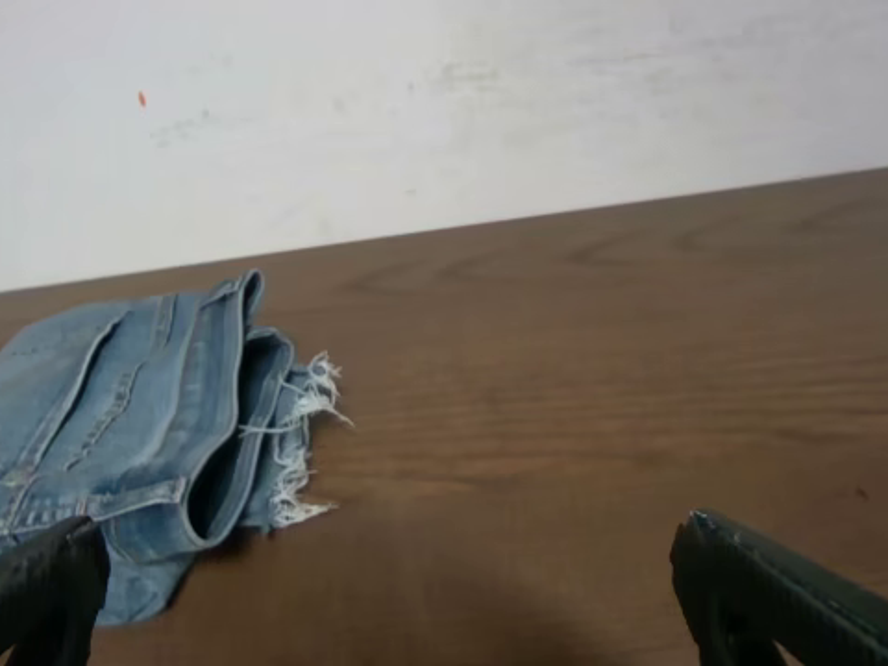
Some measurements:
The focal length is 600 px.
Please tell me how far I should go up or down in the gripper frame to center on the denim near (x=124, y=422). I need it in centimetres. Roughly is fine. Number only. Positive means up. -11
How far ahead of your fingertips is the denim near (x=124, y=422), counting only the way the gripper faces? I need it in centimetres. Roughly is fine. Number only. 20
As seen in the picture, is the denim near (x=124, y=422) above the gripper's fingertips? yes
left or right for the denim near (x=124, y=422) left
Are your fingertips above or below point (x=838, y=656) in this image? above
